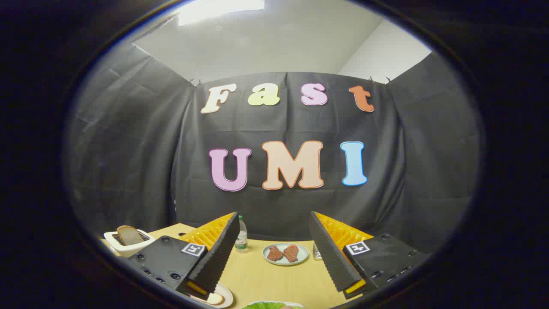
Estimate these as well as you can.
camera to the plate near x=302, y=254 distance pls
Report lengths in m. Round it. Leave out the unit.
0.48
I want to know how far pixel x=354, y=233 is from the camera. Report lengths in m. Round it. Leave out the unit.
0.09
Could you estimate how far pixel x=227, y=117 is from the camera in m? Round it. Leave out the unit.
0.89
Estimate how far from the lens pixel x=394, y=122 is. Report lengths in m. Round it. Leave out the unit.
0.75
